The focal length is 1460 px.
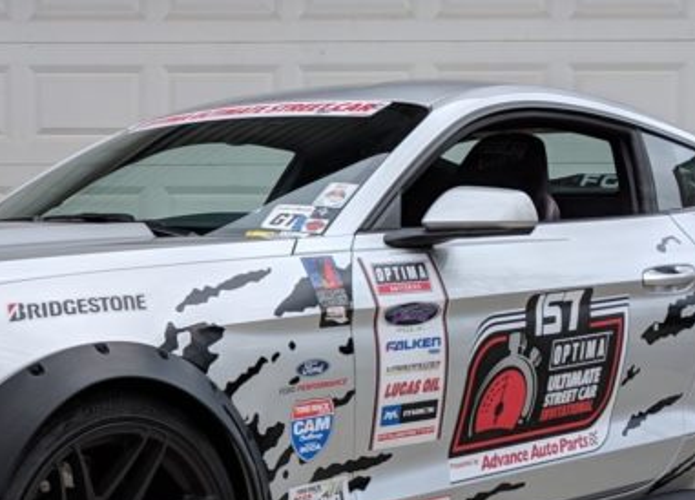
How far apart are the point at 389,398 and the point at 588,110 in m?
1.35

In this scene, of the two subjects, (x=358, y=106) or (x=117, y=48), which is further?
(x=117, y=48)

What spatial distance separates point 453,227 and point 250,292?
0.57 meters

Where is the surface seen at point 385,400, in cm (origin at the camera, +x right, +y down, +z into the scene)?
(9, 37, 359)

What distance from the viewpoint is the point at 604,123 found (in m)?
4.59

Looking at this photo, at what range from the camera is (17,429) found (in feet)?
9.31

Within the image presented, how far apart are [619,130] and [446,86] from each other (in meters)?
0.69

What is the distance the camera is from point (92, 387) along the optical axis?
298 centimetres

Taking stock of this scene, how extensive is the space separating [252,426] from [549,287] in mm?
1072

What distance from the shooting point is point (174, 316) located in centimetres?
322

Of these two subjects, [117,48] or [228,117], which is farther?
[117,48]

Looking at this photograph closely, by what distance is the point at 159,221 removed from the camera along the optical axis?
12.4ft

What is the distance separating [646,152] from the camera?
4704 mm

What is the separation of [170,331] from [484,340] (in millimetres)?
973

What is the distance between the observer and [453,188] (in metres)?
3.93

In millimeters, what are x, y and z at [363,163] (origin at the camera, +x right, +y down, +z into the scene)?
(40, -223, 3833)

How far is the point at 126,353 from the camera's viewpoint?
10.1ft

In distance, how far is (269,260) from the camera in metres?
3.47

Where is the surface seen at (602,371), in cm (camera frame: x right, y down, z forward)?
(71, 34, 419)

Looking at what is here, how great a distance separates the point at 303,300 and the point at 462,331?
1.70 ft
